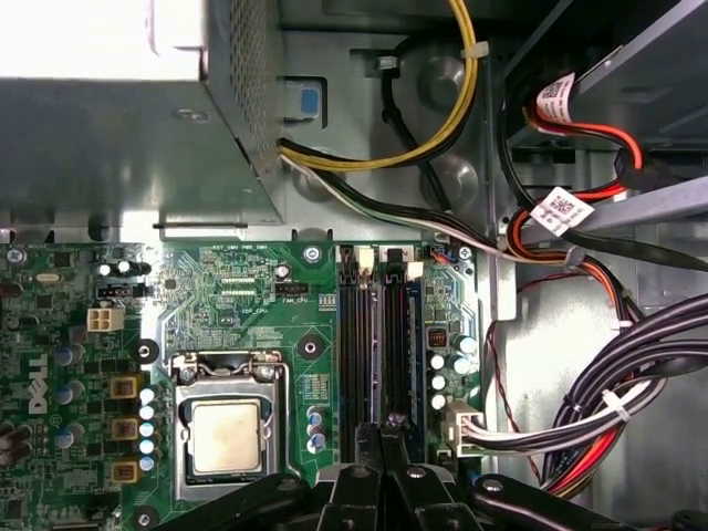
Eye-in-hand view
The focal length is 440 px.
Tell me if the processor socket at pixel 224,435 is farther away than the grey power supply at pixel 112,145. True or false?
true

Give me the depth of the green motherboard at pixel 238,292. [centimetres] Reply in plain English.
From where the picture was taken, the green motherboard at pixel 238,292 is about 20.3 cm away.

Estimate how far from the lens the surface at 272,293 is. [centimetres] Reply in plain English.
Looking through the camera, the surface at 272,293 is about 20.4 cm away.

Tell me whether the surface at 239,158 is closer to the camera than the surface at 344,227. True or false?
true

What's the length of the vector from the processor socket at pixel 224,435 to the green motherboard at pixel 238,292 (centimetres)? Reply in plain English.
The processor socket at pixel 224,435 and the green motherboard at pixel 238,292 are 6.4 cm apart.

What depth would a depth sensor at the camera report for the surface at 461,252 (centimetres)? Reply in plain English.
The surface at 461,252 appears at a camera distance of 21.1 cm.

